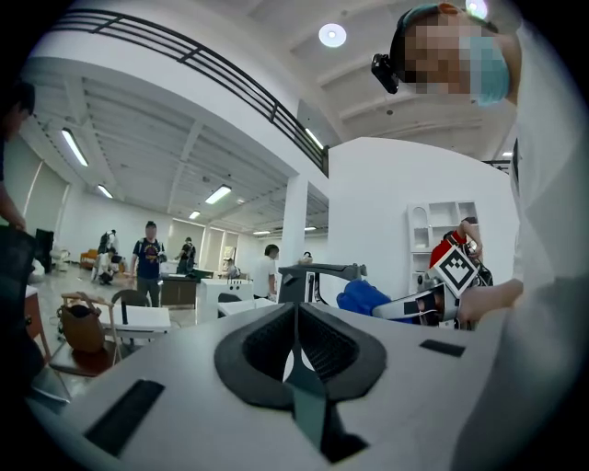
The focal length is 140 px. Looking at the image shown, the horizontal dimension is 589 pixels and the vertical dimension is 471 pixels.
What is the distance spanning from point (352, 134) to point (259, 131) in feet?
15.405

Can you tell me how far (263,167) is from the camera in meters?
2.280

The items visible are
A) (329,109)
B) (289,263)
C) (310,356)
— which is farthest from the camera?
(329,109)

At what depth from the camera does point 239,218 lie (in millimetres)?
5309

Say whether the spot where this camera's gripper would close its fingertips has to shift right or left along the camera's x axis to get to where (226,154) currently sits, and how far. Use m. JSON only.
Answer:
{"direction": "left", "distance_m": 1.086}

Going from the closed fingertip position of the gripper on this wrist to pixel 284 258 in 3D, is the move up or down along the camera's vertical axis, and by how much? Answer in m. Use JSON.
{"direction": "down", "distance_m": 0.273}

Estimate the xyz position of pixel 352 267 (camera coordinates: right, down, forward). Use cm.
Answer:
(46.5, 26.3, 104.3)

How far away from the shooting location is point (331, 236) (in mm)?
2513

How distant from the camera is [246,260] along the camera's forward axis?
5.678 m

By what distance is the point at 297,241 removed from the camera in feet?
6.057

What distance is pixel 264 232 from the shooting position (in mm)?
5700

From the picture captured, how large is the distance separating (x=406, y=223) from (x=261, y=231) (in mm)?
4979

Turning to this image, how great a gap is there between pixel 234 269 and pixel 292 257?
3757 mm

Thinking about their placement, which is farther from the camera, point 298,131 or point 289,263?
point 298,131

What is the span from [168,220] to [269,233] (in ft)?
12.987

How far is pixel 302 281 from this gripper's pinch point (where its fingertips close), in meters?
1.017

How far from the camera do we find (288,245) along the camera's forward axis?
1.831m

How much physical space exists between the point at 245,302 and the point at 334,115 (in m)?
5.535

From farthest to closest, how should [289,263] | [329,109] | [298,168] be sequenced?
1. [329,109]
2. [298,168]
3. [289,263]

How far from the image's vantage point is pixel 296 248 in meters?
1.812

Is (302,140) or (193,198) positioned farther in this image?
(193,198)

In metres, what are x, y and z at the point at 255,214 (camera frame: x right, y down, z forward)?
(-1.401, -0.700, 4.860)

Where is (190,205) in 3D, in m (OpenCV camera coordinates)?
(-3.626, -0.998, 4.125)

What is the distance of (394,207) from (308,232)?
11.503 feet

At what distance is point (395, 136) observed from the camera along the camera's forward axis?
3800mm

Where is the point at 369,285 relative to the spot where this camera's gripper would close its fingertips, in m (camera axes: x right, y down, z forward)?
(0.130, 0.042, 0.120)

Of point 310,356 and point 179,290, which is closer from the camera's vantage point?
point 310,356
